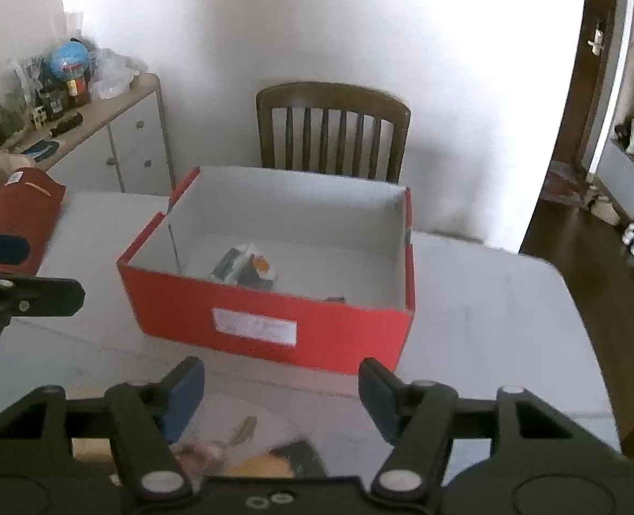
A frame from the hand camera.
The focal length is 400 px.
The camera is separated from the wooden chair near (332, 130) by 1.205 meters.
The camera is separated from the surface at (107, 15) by 1.012 meters.
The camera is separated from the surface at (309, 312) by 0.343 meters.
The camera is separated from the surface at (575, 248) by 1.949 meters.
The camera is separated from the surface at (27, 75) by 0.867 meters.
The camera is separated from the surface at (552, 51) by 0.930 meters.
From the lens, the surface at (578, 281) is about 1.742 meters away.
